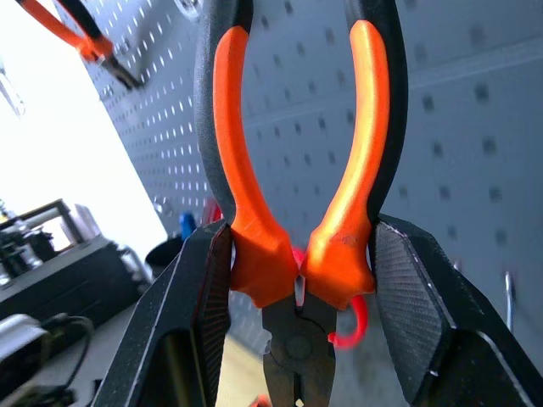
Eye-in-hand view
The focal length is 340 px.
Say the depth of the orange-and-black pliers at pixel (x=260, y=245). I need it in millimetres. No need to be exact. Don't use digits.
Ninety millimetres
If you measured from the camera, would point (x=316, y=115) or point (x=277, y=381) be closer?
Point (x=277, y=381)
Now determine: point (x=286, y=87) or point (x=483, y=172), which is farther from the camera?
Point (x=286, y=87)
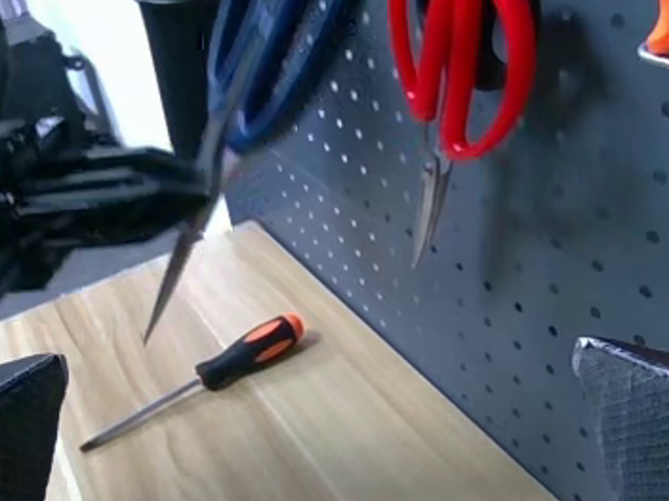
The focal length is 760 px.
Say the depth of the small orange-and-black screwdriver at pixel (x=199, y=378). I need it in millimetres. No need to be exact. Don't use digits.
Five hundred thirty-five millimetres
If you measured from the camera, would point (x=483, y=252) or point (x=650, y=212) be closer?
Point (x=650, y=212)
Now determine: point (x=502, y=301) or point (x=286, y=292), which is farther from the camera?
Point (x=286, y=292)
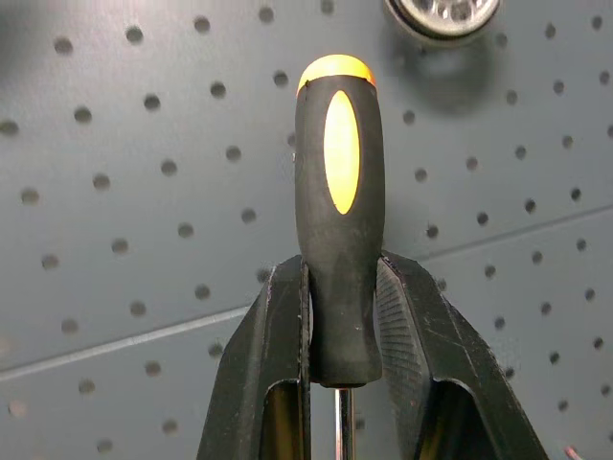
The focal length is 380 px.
Say the depth of the pegboard at pixel (x=144, y=240). I need it in millimetres. No need to be exact. Don't use digits.
One hundred sixty-seven millimetres
If you measured from the camera, would the small orange-and-black screwdriver at pixel (x=337, y=182) or point (x=137, y=369) be closer?
The small orange-and-black screwdriver at pixel (x=337, y=182)
Now determine: point (x=247, y=333) or point (x=264, y=148), which is farther from the camera?
Point (x=264, y=148)
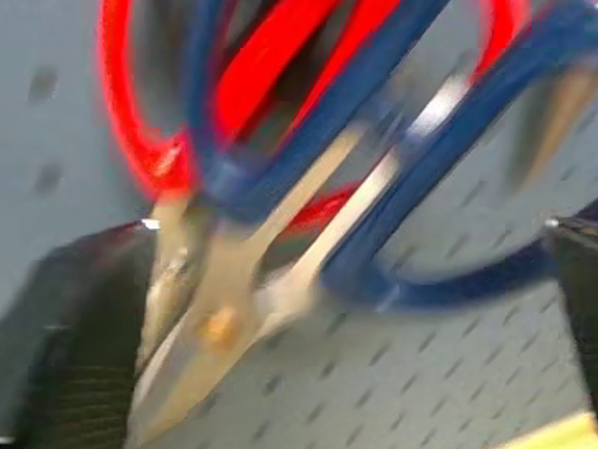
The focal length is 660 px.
Say the depth of point (x=509, y=183). I need it in millimetres. No need to be exact. Don't use digits.
Two hundred nineteen millimetres
If you measured from the camera, would point (x=267, y=385) or point (x=181, y=209) be closer?
Point (x=181, y=209)
Now determine: point (x=486, y=390) or point (x=42, y=17), which is farther from the camera?
Point (x=486, y=390)
